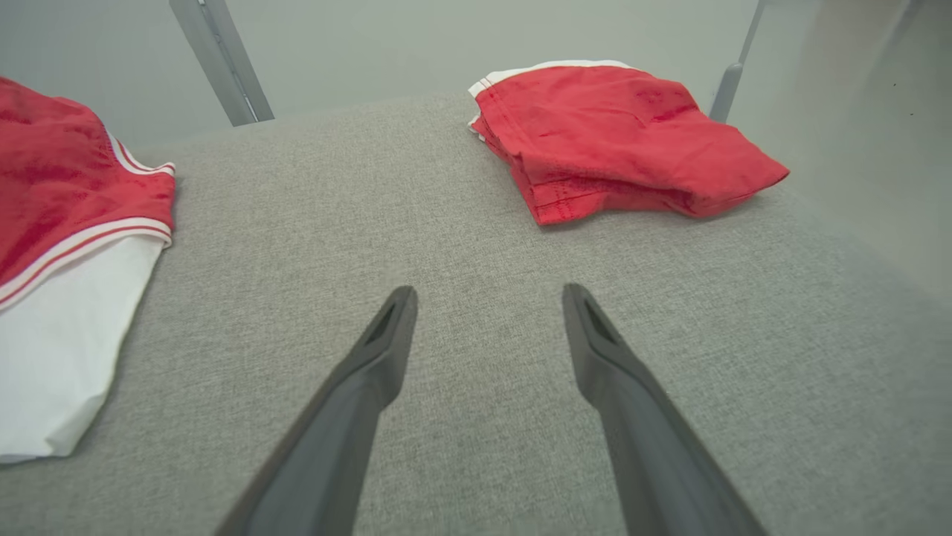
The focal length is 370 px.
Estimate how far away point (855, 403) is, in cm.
14.3
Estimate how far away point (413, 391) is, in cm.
15.2
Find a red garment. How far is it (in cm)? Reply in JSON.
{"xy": [610, 144], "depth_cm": 20.5}
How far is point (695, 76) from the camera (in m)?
0.78
